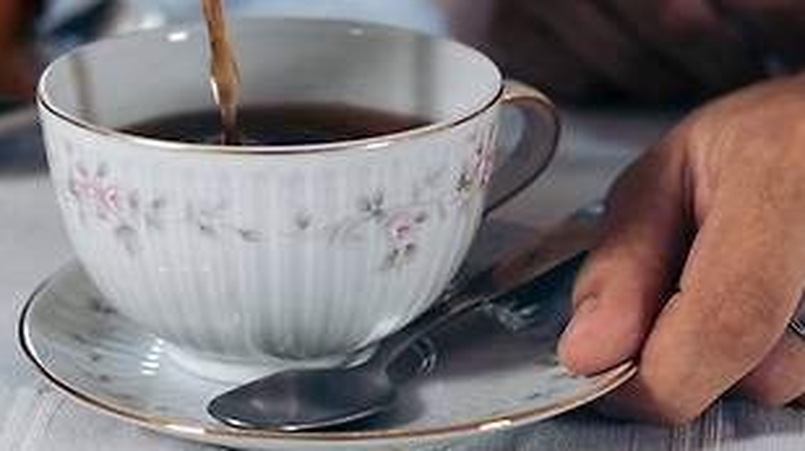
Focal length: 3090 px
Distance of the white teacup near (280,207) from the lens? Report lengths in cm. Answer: 69.2 cm
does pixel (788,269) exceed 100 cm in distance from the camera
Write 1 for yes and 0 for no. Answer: 0
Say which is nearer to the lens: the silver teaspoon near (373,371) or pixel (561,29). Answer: The silver teaspoon near (373,371)
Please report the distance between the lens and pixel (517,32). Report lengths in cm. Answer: 98.1 cm
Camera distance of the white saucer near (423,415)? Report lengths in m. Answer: 0.694 m
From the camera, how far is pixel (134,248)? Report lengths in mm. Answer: 711 mm
